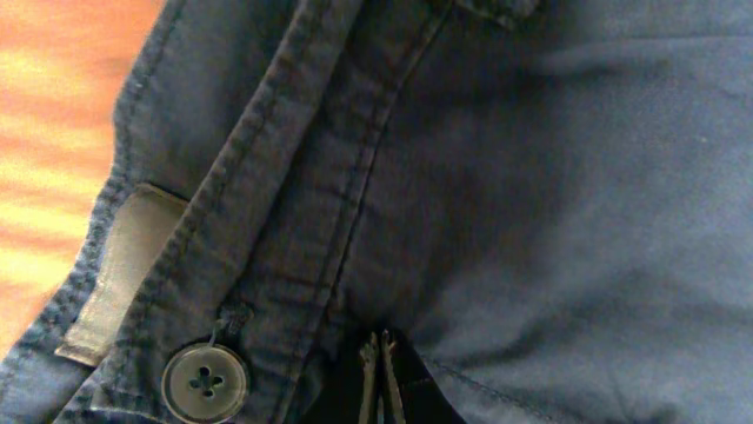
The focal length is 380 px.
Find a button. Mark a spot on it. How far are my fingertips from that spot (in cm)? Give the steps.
Where the fingertips would meet: at (374, 348), depth ≈ 9.5 cm
Button: at (205, 377), depth ≈ 9.7 cm
Ahead = object depth − fingertip depth = 9.7 − 9.5 = 0.2 cm
Right of the fingertips ≈ -4.3 cm
Down from the fingertips ≈ 0.8 cm
Total distance = √(ahead² + right² + down²) = √(0.2² + (-4.3)² + 0.8²) = 4.4 cm
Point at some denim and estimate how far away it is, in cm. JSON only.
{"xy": [459, 166], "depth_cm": 10.6}
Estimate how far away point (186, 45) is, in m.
0.09
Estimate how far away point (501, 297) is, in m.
0.11
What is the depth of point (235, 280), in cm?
9.8
